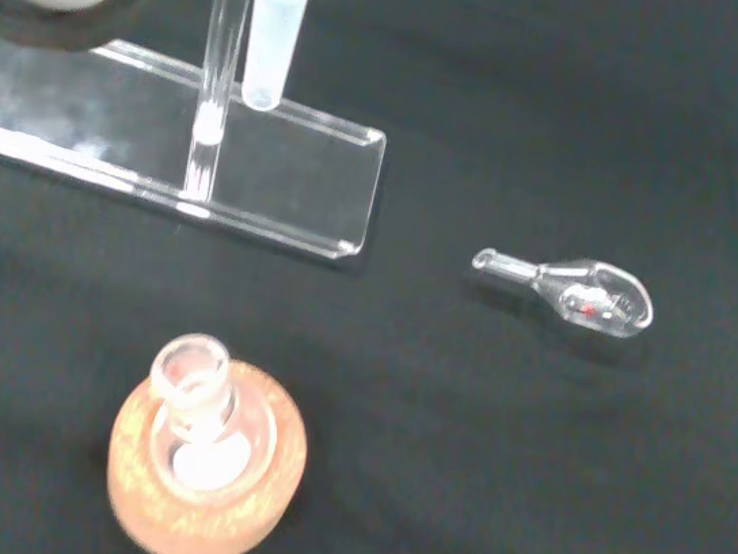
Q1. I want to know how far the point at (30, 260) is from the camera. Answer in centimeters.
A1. 39.6 cm

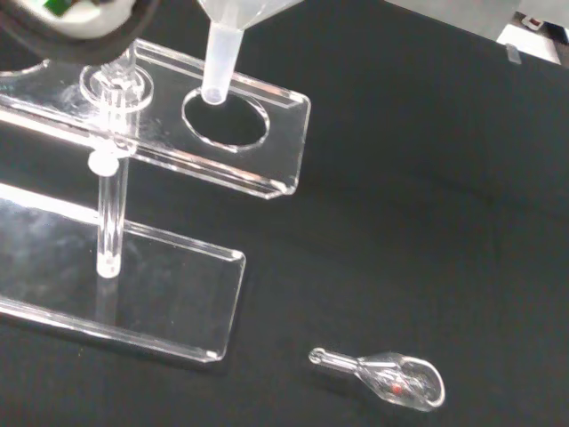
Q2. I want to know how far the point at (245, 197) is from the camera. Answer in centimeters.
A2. 49.7 cm

